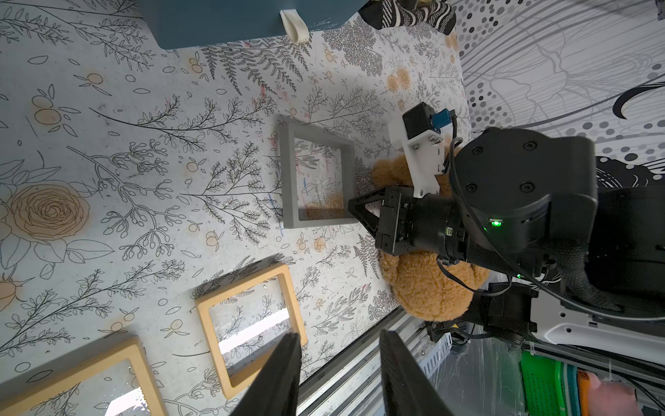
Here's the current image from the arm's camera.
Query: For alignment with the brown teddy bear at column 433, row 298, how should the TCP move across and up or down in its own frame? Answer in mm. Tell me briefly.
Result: You'd move 136 millimetres to the right and 166 millimetres down.
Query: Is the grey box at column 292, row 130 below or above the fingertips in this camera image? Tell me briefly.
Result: In the camera image, the grey box at column 292, row 130 is above the fingertips.
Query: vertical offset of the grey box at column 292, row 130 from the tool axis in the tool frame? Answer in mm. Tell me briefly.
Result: You'd move 39 millimetres up.
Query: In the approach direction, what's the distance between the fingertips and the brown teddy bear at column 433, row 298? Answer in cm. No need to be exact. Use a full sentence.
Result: Along the gripper's pointing direction, the brown teddy bear at column 433, row 298 lies ahead of the fingertips by 18 centimetres.
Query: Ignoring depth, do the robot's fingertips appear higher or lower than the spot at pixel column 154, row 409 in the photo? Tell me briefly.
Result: The robot's fingertips are higher in the photo.
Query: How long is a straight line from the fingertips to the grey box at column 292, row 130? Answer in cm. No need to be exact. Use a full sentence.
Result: The grey box at column 292, row 130 is located 24 centimetres from the end effector's fingertips.
